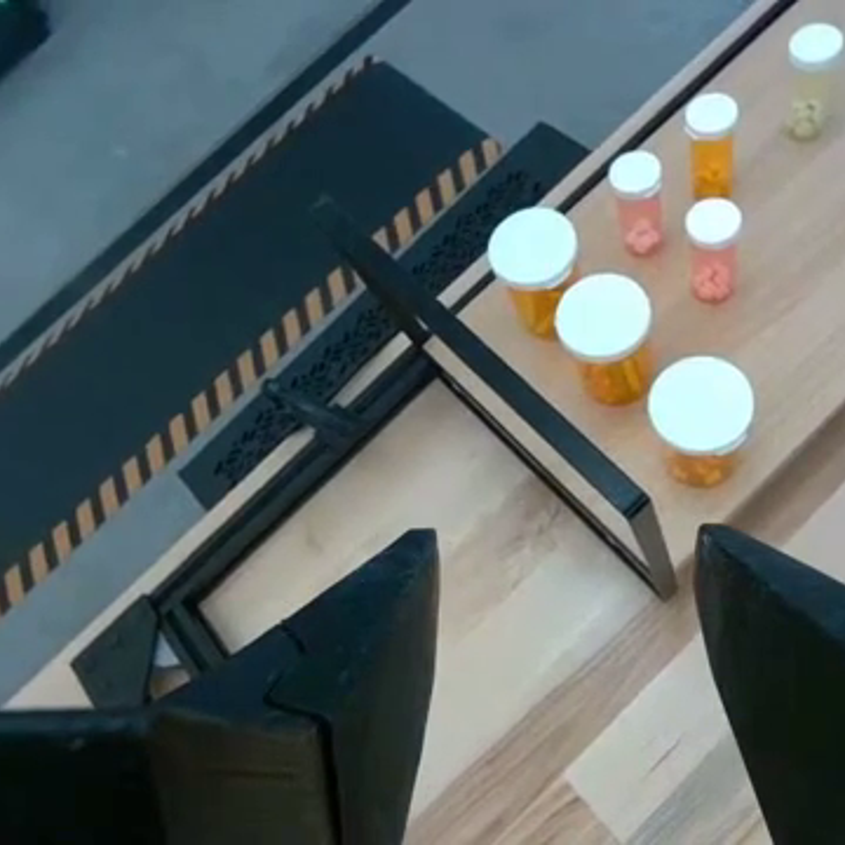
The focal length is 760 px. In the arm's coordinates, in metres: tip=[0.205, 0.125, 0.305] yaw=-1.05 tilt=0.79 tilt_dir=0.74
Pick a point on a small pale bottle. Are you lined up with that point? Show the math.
Small pale bottle: pixel (606, 315)
Spot straight below the gripper: (649, 712)
Error right in the picture ≈ -0.002 m
Error up in the picture ≈ 0.169 m
Picture right, in the arm's axes = (cos(yaw), sin(yaw)) = (cos(-1.05), sin(-1.05)) = (0.498, -0.867)
Picture up, in the arm's axes = (-sin(yaw), cos(yaw)) = (0.867, 0.498)
Move = error right × picture right + error up × picture up = -0.002 × (0.498, -0.867) + 0.169 × (0.867, 0.498) = (0.146, 0.086) m
Goal = tip + move = (0.205, 0.125) + (0.146, 0.086) = (0.351, 0.211) m
Length of the move = √(0.146² + 0.086²) = 0.169 m
Lined up (within 0.02 m)? 0.169 ≥ 0.02, so no
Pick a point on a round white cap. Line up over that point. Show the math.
Round white cap: pixel (531, 242)
Spot straight below the gripper: (649, 712)
Error right in the picture ≈ -0.037 m
Error up in the picture ≈ 0.216 m
Picture right, in the arm's axes = (cos(yaw), sin(yaw)) = (cos(-1.05), sin(-1.05)) = (0.498, -0.867)
Picture up, in the arm's axes = (-sin(yaw), cos(yaw)) = (0.867, 0.498)
Move = error right × picture right + error up × picture up = -0.037 × (0.498, -0.867) + 0.216 × (0.867, 0.498) = (0.169, 0.140) m
Goal = tip + move = (0.205, 0.125) + (0.169, 0.140) = (0.374, 0.265) m
Length of the move = √(0.169² + 0.140²) = 0.219 m
Lined up before moving (within 0.02 m)? 0.219 ≥ 0.02, so no
